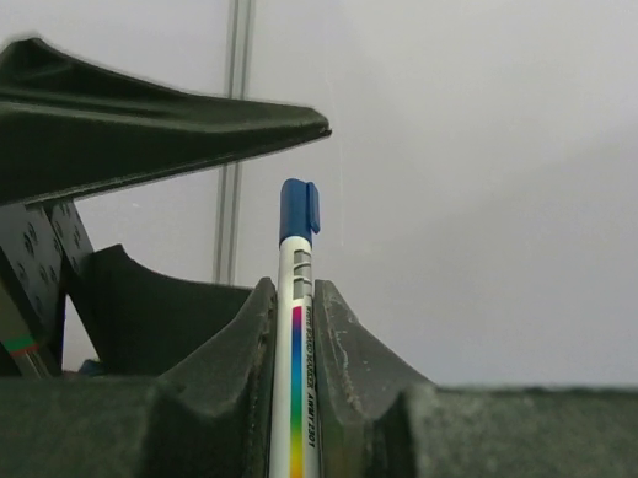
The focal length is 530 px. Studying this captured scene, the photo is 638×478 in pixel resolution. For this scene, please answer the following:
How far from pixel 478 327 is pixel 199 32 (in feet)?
1.99

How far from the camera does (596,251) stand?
64.9cm

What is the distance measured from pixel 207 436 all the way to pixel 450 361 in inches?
30.46

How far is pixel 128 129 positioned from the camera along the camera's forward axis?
117mm

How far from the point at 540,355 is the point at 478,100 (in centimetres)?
34.3

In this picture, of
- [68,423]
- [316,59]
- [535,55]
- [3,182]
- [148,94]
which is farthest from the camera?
[316,59]

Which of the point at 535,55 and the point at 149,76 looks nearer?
the point at 535,55

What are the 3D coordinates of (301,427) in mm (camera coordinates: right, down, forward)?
(-3, 35, 100)

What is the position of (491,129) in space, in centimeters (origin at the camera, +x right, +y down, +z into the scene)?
(22.2, -14.2, 69.3)

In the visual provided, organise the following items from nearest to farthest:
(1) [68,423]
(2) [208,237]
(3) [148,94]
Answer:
1. (1) [68,423]
2. (3) [148,94]
3. (2) [208,237]

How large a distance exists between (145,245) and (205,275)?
15.7cm

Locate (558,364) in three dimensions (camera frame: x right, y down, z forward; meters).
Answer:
(0.308, 0.161, 0.695)

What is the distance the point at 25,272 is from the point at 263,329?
7.2cm

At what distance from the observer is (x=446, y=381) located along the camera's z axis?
0.79 meters

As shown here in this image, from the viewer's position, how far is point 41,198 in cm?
12.0

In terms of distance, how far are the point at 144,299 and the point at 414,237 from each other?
2.038 feet

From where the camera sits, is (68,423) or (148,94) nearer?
(68,423)

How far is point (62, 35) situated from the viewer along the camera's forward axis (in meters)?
0.64

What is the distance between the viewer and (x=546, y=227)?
2.218ft

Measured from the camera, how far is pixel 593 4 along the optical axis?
0.61 m

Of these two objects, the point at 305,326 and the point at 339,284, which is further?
the point at 339,284

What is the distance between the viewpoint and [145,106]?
133mm

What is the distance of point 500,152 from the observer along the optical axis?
690mm
